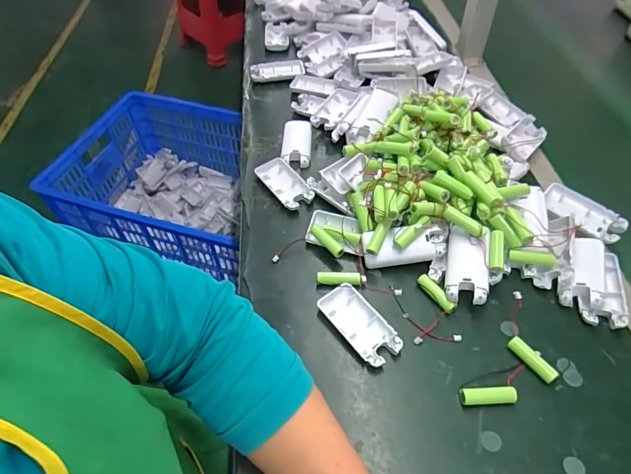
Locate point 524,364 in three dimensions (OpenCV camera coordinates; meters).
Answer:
(0.210, 0.128, 0.421)

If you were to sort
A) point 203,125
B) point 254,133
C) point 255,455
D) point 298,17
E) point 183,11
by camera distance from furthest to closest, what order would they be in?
point 183,11 > point 203,125 > point 298,17 > point 254,133 > point 255,455

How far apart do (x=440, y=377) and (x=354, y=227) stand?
7.87 inches

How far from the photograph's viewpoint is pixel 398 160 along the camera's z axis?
536mm

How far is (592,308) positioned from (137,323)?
445mm

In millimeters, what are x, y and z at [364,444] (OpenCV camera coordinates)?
(45, 189, 383)

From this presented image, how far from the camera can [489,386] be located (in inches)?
15.83

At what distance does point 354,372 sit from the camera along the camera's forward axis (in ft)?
1.40

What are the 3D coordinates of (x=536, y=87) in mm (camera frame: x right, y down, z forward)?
(464, -314, 877)

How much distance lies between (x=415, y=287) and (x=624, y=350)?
215 millimetres

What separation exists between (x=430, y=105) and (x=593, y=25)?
23.81 inches

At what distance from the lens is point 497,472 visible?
36.6 cm

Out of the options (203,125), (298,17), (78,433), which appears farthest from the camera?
(203,125)

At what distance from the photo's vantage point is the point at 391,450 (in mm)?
378

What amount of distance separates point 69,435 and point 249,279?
0.29m

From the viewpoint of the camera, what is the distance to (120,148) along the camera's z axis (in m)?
1.44

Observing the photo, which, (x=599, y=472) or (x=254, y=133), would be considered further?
(x=254, y=133)

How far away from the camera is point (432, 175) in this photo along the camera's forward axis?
0.53m

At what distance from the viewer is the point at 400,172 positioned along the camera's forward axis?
51.2 cm

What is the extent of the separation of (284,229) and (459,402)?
284 millimetres

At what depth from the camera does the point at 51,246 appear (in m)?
0.26

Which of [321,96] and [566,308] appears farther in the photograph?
[321,96]

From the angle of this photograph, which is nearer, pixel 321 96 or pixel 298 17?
pixel 321 96
